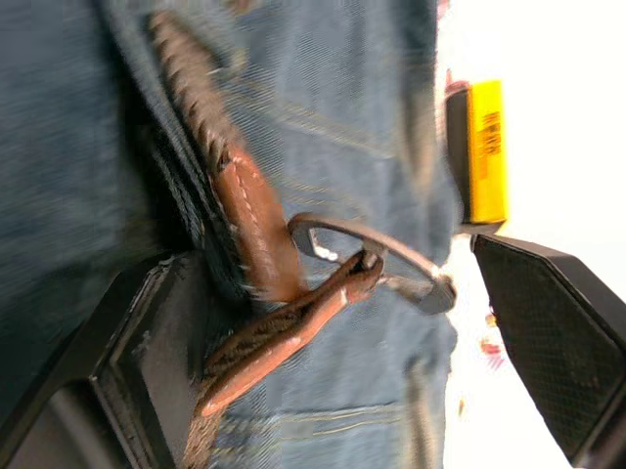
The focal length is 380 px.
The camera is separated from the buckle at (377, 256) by 0.09 m.
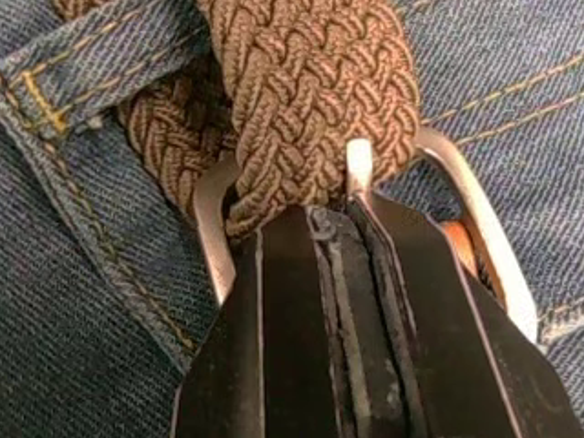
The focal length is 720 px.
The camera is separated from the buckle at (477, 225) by 0.10 m.
